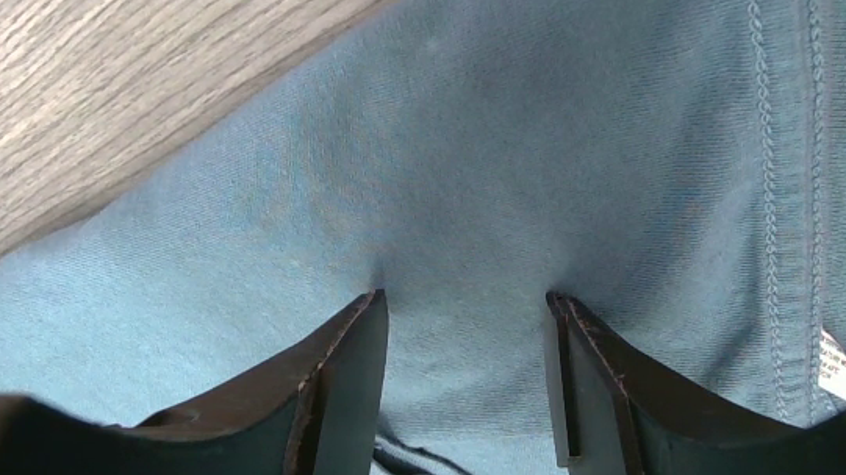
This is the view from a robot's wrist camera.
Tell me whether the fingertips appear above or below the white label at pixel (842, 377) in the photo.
Above.
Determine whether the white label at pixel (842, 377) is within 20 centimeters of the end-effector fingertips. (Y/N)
Y.
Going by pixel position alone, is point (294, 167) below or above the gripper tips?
Above.
